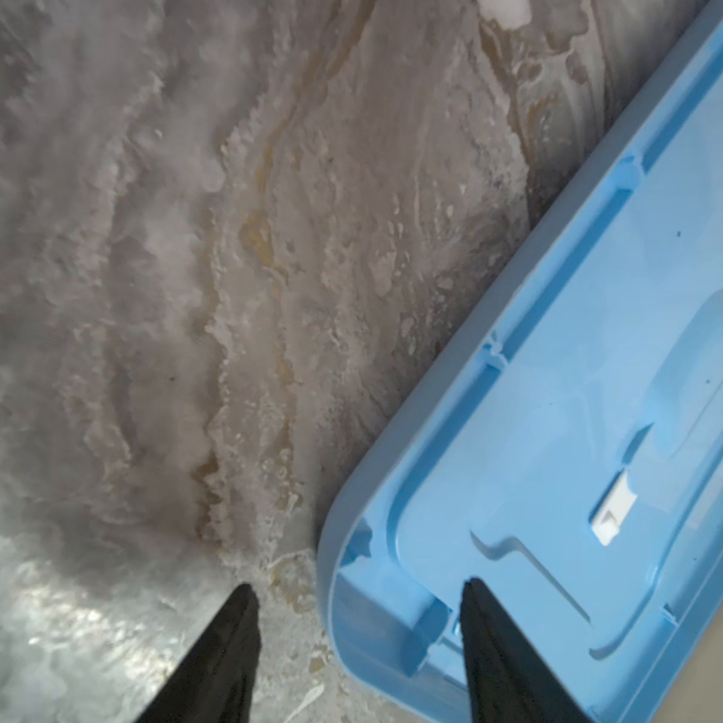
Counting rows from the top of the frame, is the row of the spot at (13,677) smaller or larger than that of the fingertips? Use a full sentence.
The row number is larger for the spot at (13,677).
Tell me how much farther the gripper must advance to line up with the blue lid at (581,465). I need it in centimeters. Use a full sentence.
The fingertips would come level with the blue lid at (581,465) after a forward move of 6.4 cm.
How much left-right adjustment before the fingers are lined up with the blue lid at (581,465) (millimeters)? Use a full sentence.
Measured sideways from the fingers, the position of the blue lid at (581,465) is 89 mm right.
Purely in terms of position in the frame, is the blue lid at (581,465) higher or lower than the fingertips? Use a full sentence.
The blue lid at (581,465) is higher in the frame.
